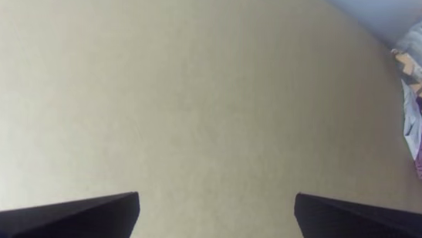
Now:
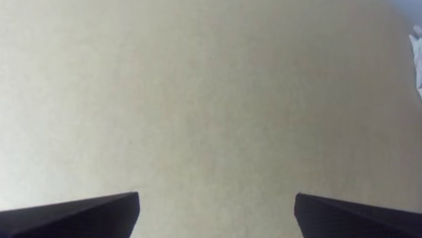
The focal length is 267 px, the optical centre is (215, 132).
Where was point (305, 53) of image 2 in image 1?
[288, 119]
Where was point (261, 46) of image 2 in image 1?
[243, 117]
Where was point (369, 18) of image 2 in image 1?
[360, 68]
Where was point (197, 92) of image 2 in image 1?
[180, 168]
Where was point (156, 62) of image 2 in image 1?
[143, 140]
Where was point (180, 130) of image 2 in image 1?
[163, 203]
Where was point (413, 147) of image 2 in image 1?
[394, 195]
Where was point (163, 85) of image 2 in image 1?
[149, 162]
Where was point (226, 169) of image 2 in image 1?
[203, 236]
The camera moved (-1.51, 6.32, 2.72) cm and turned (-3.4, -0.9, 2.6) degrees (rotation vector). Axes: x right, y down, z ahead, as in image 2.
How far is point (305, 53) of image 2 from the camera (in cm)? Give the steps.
Match in image 1: (288, 119)
Lens distortion: too large to triangulate
Depth by eye: about 34.4 cm
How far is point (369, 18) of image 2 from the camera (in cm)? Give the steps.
Match in image 1: (360, 68)
Lens distortion: too large to triangulate
Depth by eye: about 47.1 cm
